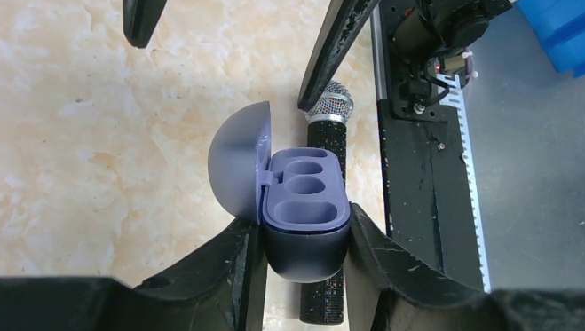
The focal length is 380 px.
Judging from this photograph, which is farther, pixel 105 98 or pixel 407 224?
pixel 407 224

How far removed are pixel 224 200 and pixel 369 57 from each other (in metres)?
0.399

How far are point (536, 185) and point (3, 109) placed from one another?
1.953 feet

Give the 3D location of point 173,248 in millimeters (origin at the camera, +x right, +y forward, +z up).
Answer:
(-101, 330, -71)

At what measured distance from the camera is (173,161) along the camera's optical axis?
1.149ft

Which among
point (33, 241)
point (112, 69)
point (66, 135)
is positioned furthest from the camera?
point (112, 69)

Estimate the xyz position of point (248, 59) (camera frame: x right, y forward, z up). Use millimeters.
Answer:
(-47, 406, 112)

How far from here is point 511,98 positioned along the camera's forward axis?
531 mm

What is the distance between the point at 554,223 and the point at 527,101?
0.576 ft

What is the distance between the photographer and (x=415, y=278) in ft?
0.253

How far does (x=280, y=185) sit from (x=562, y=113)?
0.606 meters

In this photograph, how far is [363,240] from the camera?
0.334 feet

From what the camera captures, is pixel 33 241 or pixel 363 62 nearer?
pixel 33 241

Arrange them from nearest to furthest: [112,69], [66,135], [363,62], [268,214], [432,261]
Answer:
[268,214] → [66,135] → [112,69] → [432,261] → [363,62]

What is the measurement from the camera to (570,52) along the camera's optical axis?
1.811ft

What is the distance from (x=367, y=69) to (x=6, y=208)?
1.244 ft

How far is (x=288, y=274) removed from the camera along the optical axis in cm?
11.5

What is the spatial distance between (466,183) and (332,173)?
0.378 metres

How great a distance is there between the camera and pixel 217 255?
0.092m

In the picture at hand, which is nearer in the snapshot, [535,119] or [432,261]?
[432,261]

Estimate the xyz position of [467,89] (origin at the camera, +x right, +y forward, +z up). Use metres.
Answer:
(0.235, 0.505, 0.102)

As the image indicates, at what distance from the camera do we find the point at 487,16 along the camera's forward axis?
0.357 meters

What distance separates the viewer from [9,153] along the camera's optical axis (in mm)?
308
